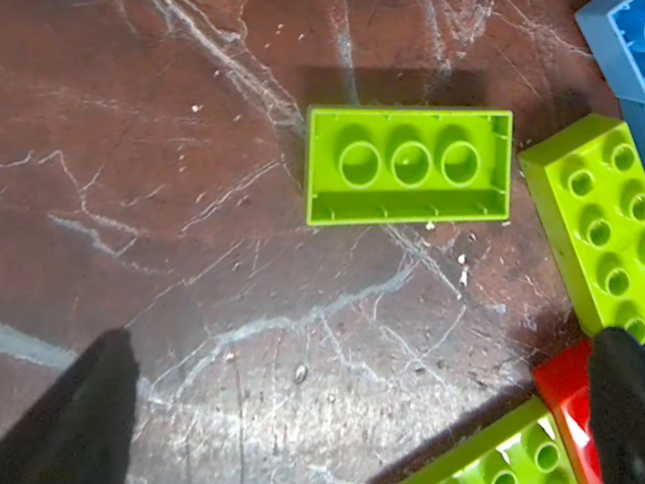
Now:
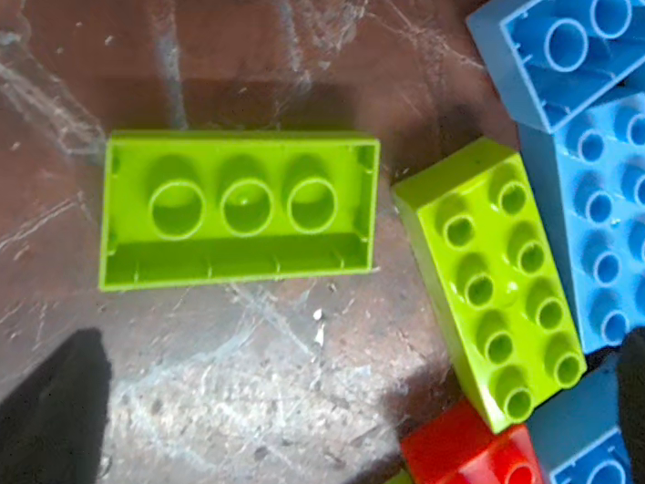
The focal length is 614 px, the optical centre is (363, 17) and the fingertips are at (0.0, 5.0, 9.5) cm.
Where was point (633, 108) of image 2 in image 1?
out of view
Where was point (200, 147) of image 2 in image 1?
[374, 117]
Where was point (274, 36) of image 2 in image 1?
[422, 32]
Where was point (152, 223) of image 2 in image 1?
[342, 175]
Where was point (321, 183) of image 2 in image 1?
[466, 146]
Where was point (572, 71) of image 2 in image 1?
out of view
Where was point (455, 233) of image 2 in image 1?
[577, 185]
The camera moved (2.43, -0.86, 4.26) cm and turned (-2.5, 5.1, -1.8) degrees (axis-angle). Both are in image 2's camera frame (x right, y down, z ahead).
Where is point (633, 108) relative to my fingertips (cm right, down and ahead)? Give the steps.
Match in image 1: out of view, so can't triangulate
Estimated depth: about 17.2 cm
Right of the camera: about 7.6 cm
Down from the camera: about 2.4 cm
From the fingertips = (right, down, depth) - fingertips = (7.6, 2.4, 17.2) - (0.0, 5.0, 9.5) = (7.6, -2.6, 7.7) cm
Between the fingers? no
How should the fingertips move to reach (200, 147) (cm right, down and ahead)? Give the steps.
Match in image 1: (374, 117)
Lens distortion: small
Without the rotation = (374, 117) rotated by (2.5, -5.1, 1.8) degrees = (317, 89)
Parallax in x = 317 - 200 = 117 px
Pixels from centre = 317 - 363 = -46 px
Depth = (focal length * move right - pixels from centre * move ahead) / parallax = (614 * 2.43 - (-46) * 4.26) / 117 = (1492.02 - (-195.96)) / 117 = 1687.98 / 117 = 14.4 cm
Right of the camera: about -3.8 cm
Down from the camera: about 2.9 cm
From the fingertips = (right, down, depth) - fingertips = (-3.8, 2.9, 14.4) - (0.0, 5.0, 9.5) = (-3.8, -2.1, 4.9) cm
Between the fingers? no
